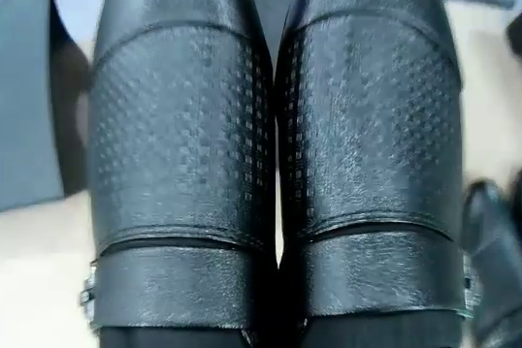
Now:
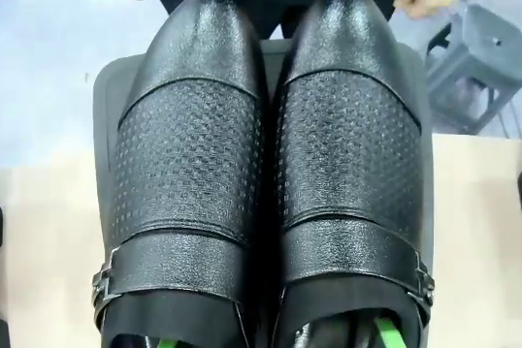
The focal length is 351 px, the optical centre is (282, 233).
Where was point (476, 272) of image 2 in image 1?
[485, 94]
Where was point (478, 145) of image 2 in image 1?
[472, 10]
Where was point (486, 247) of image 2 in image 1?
[489, 77]
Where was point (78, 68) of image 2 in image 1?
hidden
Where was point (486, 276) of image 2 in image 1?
[493, 98]
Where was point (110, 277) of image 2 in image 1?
on the gripper
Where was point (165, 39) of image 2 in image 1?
out of view
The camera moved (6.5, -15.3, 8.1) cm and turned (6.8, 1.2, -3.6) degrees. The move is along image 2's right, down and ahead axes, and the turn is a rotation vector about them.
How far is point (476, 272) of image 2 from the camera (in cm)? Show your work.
Same point in image 1: (485, 94)
Lens distortion: too large to triangulate
Depth ~ 30.8 cm
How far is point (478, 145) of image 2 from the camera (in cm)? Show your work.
Same point in image 1: (472, 10)
Lens distortion: too large to triangulate
Depth ~ 32.4 cm
